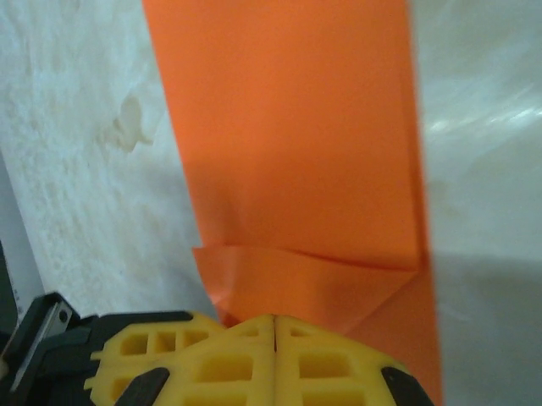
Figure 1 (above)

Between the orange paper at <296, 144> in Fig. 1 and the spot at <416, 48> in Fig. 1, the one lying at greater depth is the orange paper at <296, 144> in Fig. 1.
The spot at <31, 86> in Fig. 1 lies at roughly 11.7 in from the camera.
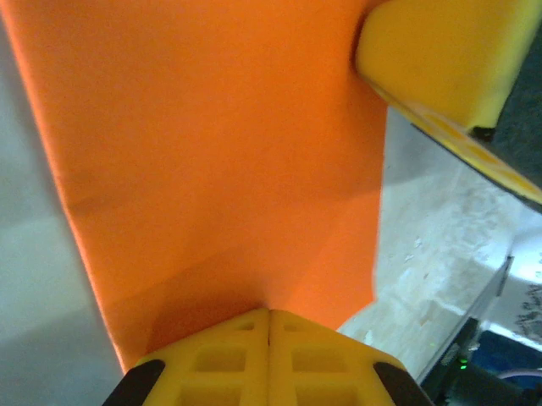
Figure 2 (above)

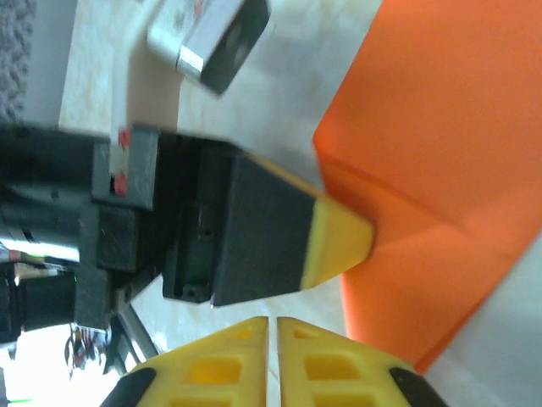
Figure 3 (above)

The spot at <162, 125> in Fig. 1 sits 6.0 in from the camera.
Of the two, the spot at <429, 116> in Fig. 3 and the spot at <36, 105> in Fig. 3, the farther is the spot at <36, 105> in Fig. 3.
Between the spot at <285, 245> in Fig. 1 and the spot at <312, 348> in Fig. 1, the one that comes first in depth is the spot at <312, 348> in Fig. 1.
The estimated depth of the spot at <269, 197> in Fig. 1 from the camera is 4.5 in.
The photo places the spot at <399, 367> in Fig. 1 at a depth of 2.5 in.
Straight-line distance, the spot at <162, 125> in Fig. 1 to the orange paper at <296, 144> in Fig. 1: 3.1 in.
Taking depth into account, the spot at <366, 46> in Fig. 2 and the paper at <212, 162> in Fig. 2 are 2.0 in apart.
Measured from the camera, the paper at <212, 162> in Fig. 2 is 2.6 in away.
